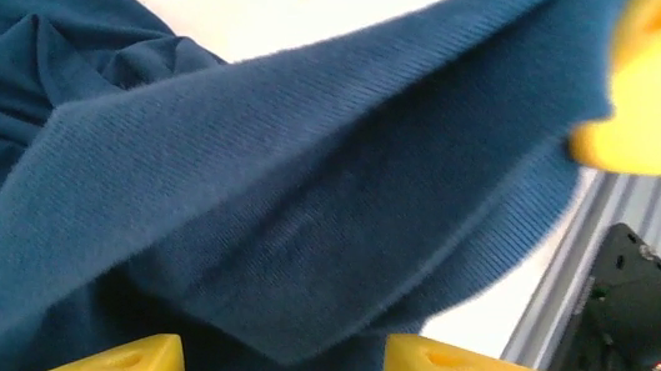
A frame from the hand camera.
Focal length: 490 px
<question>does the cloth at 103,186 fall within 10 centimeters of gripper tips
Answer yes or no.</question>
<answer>Yes.</answer>
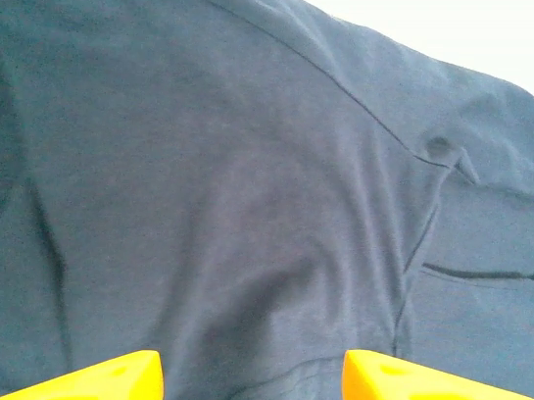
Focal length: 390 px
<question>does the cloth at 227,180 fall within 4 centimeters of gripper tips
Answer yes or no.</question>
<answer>No.</answer>
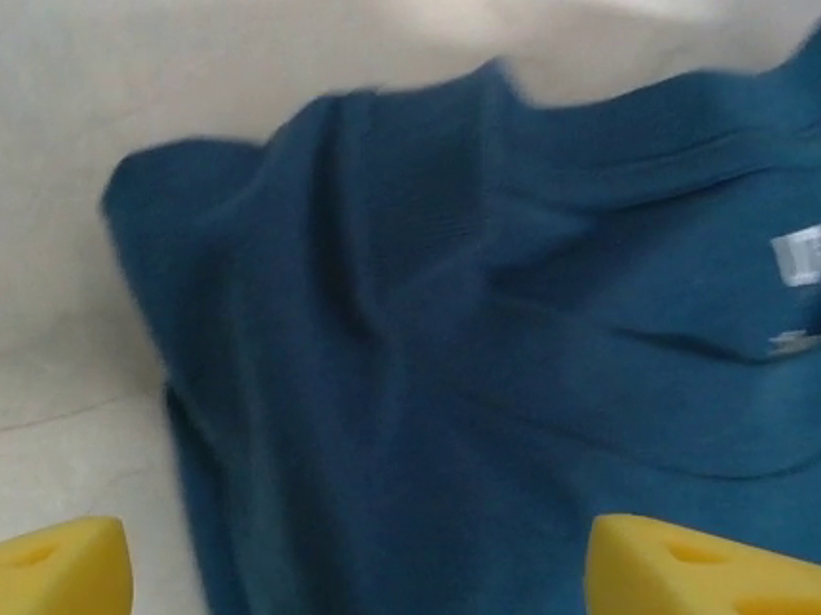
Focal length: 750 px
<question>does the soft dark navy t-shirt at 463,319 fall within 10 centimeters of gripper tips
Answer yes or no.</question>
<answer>Yes.</answer>
